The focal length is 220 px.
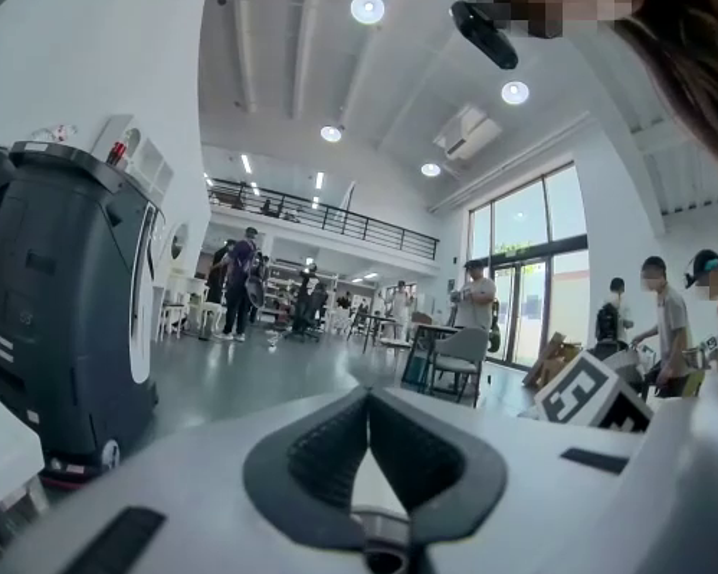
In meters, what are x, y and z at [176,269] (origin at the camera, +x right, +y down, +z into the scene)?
(-2.727, -0.246, 2.715)

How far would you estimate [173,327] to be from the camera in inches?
88.60

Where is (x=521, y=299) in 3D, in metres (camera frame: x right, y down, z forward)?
(3.477, 0.292, 3.968)

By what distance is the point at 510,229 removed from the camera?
4460 millimetres

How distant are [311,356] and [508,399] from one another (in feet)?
8.726

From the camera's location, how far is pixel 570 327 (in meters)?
2.812

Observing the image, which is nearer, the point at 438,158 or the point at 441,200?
the point at 438,158

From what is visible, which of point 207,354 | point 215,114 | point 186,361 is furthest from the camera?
point 215,114

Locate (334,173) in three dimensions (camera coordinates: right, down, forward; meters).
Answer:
(-0.750, -3.384, 5.997)

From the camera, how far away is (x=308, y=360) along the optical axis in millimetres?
2767

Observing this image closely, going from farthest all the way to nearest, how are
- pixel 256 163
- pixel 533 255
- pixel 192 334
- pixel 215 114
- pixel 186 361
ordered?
pixel 256 163 > pixel 215 114 > pixel 533 255 > pixel 192 334 > pixel 186 361

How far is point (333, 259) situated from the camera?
662.4cm

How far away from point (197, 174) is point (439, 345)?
3798 millimetres

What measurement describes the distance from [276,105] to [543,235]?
7620mm

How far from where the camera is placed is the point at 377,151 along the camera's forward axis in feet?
20.344

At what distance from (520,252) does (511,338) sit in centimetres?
191.7

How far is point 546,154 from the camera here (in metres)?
3.185

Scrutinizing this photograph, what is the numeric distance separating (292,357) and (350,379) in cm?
85.9

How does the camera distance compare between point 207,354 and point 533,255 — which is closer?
point 207,354

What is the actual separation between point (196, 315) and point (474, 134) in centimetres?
639.9

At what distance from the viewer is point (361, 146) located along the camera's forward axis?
604.9 cm

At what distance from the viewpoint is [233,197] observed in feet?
17.791

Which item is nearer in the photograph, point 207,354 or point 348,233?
point 207,354
